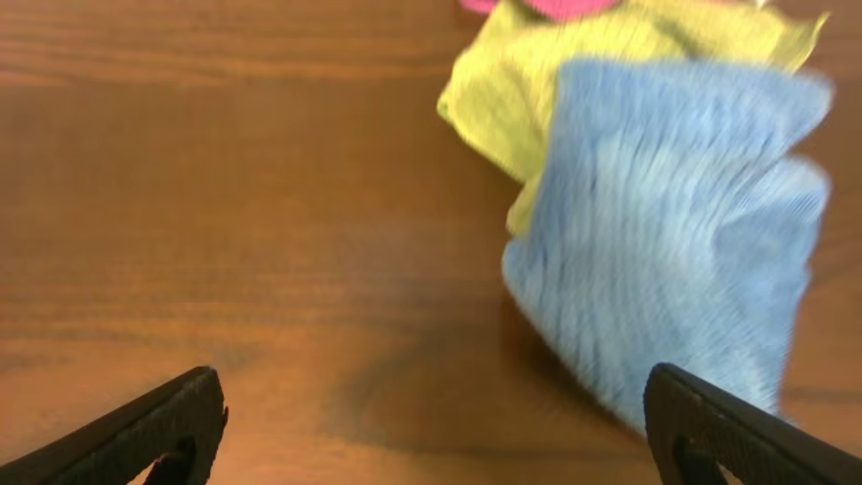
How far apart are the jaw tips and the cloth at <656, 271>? 0.159 m.
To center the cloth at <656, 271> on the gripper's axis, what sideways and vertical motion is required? Right: 0.109 m, down: 0.029 m.
